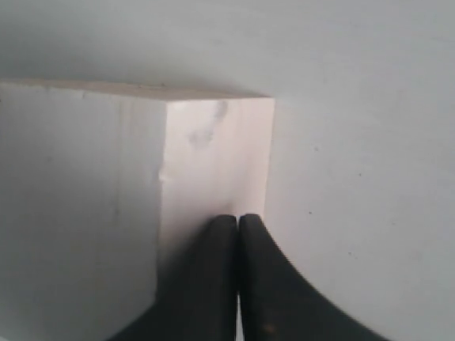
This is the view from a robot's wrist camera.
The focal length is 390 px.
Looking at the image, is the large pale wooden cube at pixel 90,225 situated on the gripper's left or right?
Left.
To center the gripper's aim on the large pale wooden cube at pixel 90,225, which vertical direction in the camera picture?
Up.
